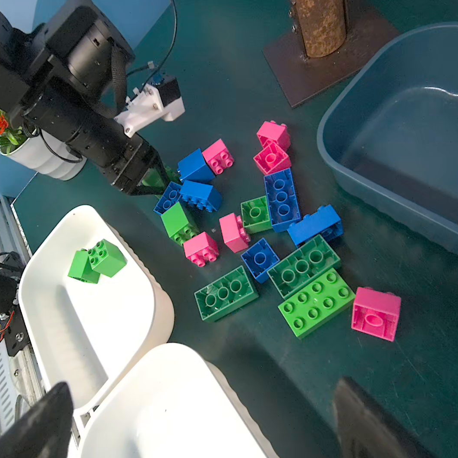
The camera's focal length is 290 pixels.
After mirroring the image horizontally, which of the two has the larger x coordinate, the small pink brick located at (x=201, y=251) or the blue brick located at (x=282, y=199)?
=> the small pink brick
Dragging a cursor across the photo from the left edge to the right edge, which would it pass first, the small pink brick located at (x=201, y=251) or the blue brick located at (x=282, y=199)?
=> the small pink brick
